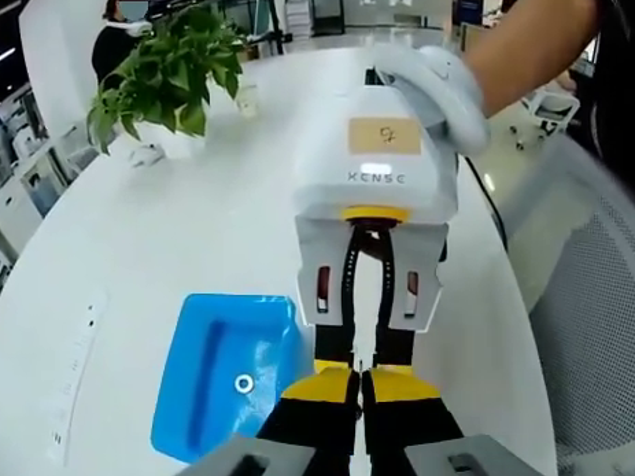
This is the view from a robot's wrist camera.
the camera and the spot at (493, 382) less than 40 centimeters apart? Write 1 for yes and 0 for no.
1

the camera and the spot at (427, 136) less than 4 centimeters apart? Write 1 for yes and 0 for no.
0

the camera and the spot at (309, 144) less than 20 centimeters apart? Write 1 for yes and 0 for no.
1

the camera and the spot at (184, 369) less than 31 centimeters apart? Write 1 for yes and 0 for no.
1

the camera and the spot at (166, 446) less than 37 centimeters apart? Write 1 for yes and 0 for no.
1

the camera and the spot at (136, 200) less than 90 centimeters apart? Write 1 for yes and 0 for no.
1

